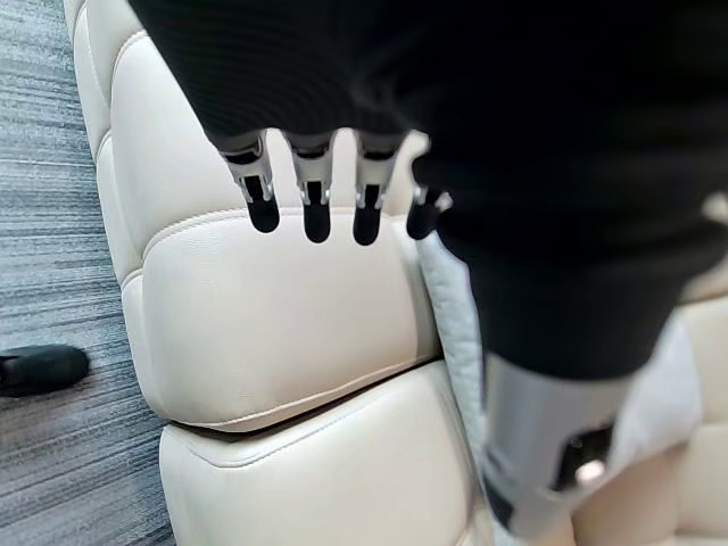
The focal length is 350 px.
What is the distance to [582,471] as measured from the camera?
66 millimetres

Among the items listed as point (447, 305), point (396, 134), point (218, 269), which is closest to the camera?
point (396, 134)

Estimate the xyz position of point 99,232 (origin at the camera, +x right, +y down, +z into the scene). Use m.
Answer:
(-0.445, -0.101, 0.584)

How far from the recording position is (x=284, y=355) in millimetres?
328

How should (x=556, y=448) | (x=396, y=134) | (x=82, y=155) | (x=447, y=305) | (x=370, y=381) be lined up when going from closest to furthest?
(x=556, y=448), (x=396, y=134), (x=370, y=381), (x=447, y=305), (x=82, y=155)

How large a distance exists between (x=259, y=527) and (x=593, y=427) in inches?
13.46

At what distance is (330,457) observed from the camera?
344 millimetres

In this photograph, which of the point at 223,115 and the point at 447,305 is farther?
the point at 447,305

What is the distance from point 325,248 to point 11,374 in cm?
44.7

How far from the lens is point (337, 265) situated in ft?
1.23

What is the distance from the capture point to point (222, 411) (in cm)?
31.6

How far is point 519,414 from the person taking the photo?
6.2cm

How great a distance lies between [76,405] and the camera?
0.53m

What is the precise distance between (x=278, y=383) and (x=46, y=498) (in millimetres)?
446

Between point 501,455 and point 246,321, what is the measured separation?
0.928ft

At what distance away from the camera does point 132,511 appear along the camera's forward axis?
547mm

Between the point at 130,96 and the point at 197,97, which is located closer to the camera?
the point at 197,97

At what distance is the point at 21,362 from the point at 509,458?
0.63 m

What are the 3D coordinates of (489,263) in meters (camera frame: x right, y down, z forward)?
(0.018, -0.005, 0.054)

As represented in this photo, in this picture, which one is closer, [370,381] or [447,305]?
[370,381]

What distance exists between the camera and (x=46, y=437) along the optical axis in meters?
0.50

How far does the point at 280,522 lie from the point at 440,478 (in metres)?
0.19

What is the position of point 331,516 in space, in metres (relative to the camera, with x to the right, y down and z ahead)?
(-0.037, 0.205, 0.329)
